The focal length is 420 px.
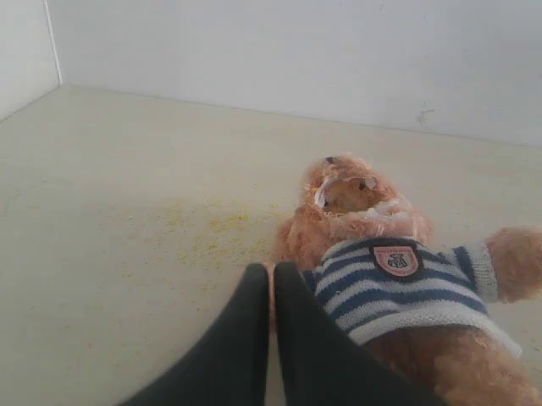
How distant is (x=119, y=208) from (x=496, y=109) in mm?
523

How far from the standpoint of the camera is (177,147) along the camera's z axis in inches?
22.01

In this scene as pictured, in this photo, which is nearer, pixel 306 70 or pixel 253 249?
pixel 253 249

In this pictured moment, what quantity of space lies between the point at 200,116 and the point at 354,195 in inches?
14.52

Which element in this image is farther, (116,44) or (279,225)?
(116,44)

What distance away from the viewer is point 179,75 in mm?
644

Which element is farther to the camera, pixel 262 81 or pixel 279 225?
pixel 262 81

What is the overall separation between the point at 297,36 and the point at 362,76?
10.9 cm

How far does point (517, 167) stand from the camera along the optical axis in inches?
23.17

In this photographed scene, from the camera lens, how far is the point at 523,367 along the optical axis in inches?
12.49

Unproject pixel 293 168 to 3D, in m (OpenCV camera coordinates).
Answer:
(0.031, -0.020, 0.540)

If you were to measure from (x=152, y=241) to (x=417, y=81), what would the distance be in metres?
0.424

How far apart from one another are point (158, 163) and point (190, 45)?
20.1cm

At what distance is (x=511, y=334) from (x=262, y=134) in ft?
1.298

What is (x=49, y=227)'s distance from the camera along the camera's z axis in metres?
0.403

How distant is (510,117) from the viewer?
23.67 inches

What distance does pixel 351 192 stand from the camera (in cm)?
35.0

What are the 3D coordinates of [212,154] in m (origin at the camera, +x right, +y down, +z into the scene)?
(-0.076, -0.040, 0.552)

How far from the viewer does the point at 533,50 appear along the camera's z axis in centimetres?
54.4

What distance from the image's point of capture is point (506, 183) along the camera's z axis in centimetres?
55.3

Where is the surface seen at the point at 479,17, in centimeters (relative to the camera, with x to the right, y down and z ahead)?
(26.5, -21.0, 53.0)
